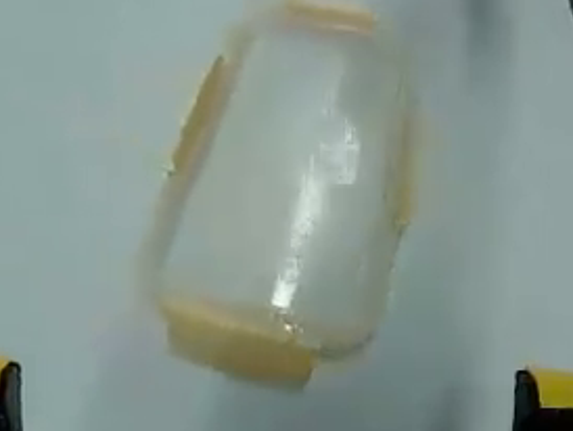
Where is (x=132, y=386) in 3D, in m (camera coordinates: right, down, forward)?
(-0.067, 0.077, 0.177)

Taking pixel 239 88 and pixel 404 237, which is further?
pixel 239 88

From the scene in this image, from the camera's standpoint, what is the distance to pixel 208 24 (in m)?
0.249

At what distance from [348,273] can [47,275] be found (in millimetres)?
144

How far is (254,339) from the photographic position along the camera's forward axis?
0.185 m

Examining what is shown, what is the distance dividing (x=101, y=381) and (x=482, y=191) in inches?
7.98

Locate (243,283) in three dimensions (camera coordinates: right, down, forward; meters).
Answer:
(-0.019, 0.030, 0.194)

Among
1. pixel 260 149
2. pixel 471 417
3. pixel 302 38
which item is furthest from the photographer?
pixel 302 38

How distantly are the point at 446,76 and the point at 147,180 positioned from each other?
174mm

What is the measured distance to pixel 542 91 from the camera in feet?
0.758

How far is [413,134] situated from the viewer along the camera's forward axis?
0.721 feet

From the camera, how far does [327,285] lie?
193mm

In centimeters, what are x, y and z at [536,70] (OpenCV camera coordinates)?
(15.9, -8.7, 23.7)

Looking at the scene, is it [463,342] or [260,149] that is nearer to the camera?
[463,342]

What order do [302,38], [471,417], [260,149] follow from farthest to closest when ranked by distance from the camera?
[302,38] → [260,149] → [471,417]

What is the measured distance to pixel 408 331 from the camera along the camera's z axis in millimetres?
185

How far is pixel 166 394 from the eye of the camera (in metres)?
0.176

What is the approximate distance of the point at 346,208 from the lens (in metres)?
0.206

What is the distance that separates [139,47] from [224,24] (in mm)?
55

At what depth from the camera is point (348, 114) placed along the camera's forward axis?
22.4cm

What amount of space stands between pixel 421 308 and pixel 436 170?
7.0 cm

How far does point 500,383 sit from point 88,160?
232 mm

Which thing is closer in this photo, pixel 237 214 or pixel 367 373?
pixel 367 373
